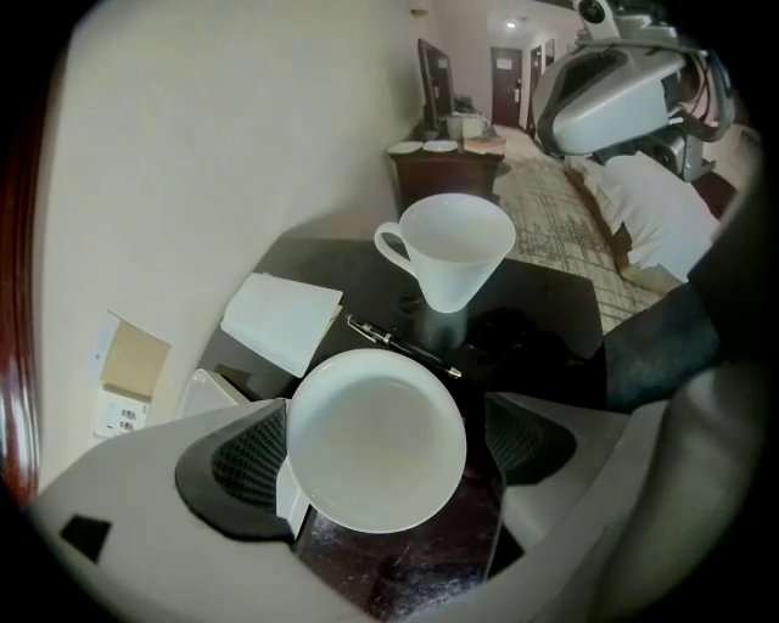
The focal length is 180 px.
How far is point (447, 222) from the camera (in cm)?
16.2
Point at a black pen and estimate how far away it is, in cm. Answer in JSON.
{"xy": [366, 330], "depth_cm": 21.4}
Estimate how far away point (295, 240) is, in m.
0.351
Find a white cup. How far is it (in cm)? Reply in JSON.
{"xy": [477, 234], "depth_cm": 15.3}
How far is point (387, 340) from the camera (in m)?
0.202
